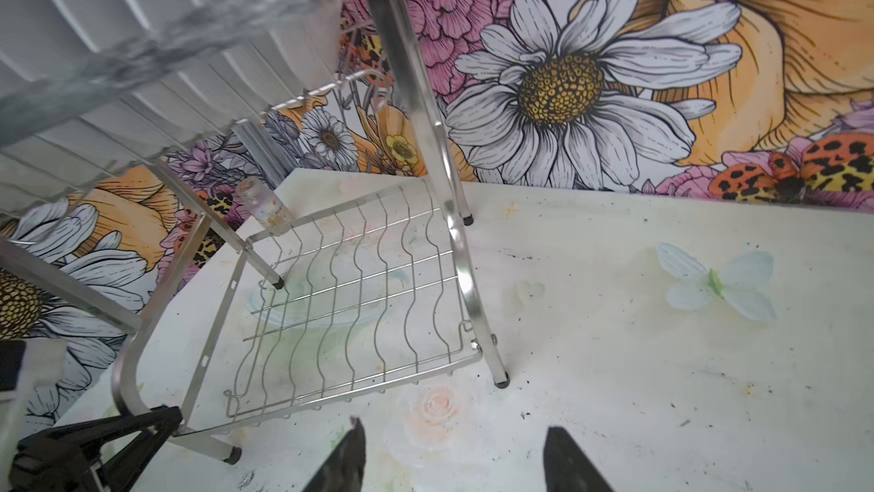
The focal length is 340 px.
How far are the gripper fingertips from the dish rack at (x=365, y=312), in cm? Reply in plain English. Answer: Straight-line range from the fingertips to the dish rack at (x=365, y=312): 37.7 centimeters.
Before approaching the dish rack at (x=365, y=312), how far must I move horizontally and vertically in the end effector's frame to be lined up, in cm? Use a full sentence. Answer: To center the dish rack at (x=365, y=312) on the tool axis, the gripper moves 12.3 centimeters to the left and 18.3 centimeters down.
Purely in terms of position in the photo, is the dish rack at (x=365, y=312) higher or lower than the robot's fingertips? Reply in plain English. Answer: The dish rack at (x=365, y=312) is higher in the photo.
